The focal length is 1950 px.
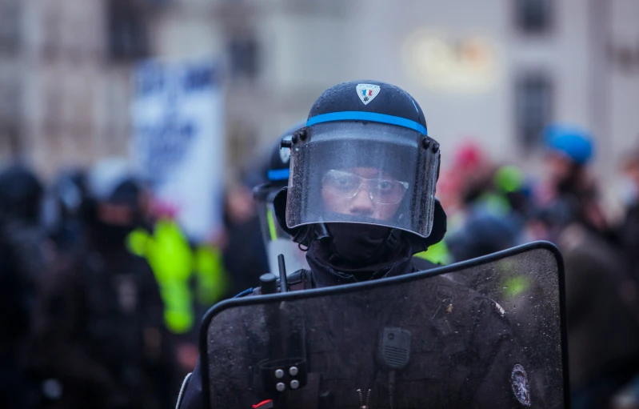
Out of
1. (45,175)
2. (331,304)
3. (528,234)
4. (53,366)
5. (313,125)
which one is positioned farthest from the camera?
(45,175)

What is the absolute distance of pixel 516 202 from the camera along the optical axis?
15.9 meters

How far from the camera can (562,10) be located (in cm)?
6094

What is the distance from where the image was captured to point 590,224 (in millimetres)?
11250

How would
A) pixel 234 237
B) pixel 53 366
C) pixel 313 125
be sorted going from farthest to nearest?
1. pixel 234 237
2. pixel 53 366
3. pixel 313 125

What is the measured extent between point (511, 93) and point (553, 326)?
186ft

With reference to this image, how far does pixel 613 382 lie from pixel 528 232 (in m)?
1.86

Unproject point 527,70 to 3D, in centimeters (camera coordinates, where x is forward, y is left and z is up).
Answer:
(6116, -651, 418)

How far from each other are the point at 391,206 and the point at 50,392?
21.7 ft

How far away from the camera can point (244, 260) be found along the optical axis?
1605 cm

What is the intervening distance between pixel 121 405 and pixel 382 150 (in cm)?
667

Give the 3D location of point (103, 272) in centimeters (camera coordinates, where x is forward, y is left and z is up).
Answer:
(1148, 127, -40)

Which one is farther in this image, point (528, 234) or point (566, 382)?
point (528, 234)

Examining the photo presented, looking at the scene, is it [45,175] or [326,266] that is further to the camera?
[45,175]

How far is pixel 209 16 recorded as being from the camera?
233 feet

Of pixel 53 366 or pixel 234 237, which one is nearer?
pixel 53 366

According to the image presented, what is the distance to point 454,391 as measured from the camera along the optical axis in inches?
167

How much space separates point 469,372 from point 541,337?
0.29 meters

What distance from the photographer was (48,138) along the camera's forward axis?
7062cm

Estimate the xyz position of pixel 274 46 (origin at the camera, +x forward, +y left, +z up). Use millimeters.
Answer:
(70250, 1611, 5668)

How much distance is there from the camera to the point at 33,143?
7062 cm

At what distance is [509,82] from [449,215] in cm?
4705

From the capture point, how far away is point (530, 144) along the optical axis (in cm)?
6137
